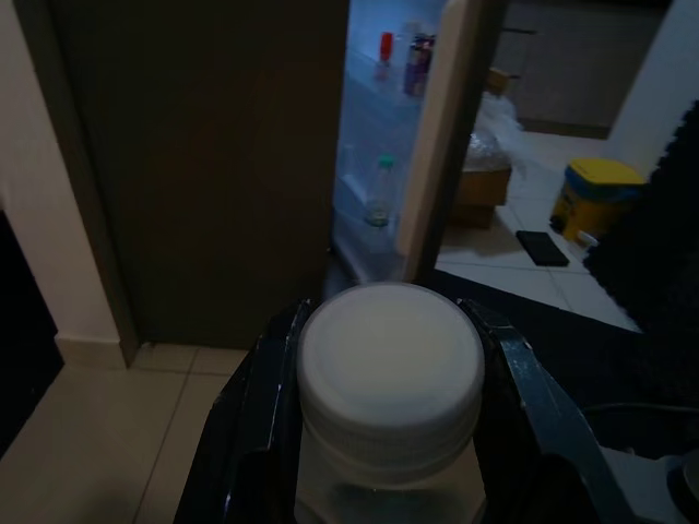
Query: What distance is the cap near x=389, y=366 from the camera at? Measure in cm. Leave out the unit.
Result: 7.7
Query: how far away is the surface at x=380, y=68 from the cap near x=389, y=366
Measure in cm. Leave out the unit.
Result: 106.6
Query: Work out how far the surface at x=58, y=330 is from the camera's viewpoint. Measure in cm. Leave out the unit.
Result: 102.5
